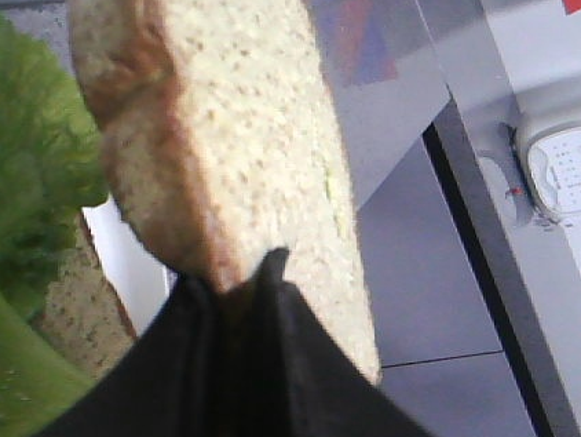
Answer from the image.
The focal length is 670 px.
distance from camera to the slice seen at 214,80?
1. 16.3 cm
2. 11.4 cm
2. 11.4 cm
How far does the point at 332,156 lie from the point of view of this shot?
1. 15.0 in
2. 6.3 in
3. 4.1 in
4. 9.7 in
2. 6.3 in
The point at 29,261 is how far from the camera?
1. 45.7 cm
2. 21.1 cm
2. 21.1 cm
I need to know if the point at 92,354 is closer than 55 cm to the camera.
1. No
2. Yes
2. Yes
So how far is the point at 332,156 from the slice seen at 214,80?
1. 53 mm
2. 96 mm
1. 53 mm
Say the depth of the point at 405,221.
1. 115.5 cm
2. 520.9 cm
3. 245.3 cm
1. 115.5 cm
